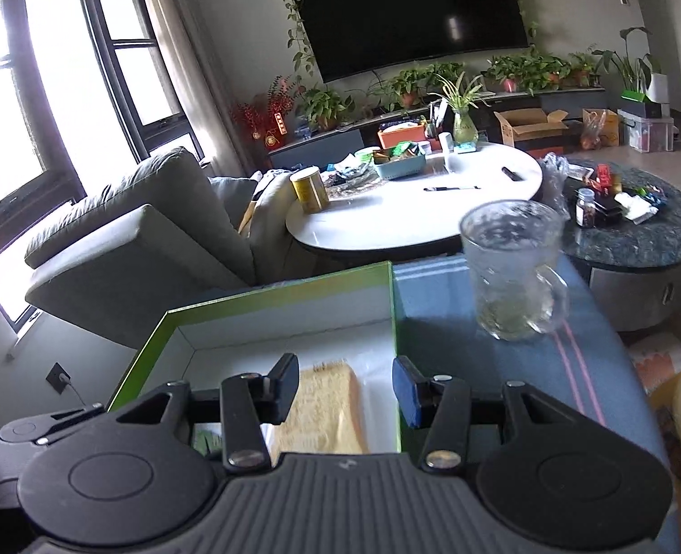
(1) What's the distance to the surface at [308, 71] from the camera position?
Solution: around 207.4 centimeters
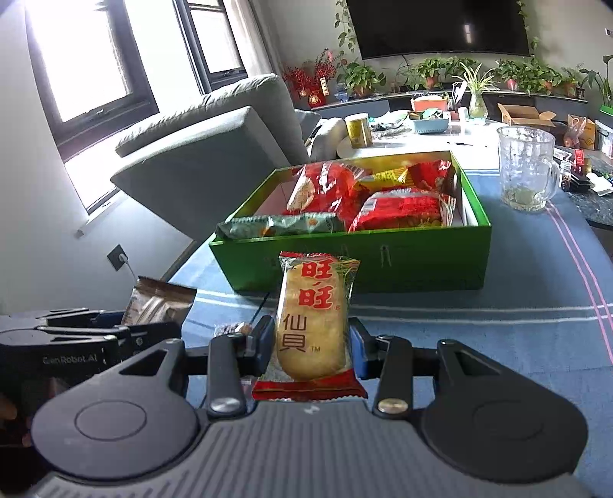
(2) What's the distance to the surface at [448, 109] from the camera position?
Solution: around 104.2 centimeters
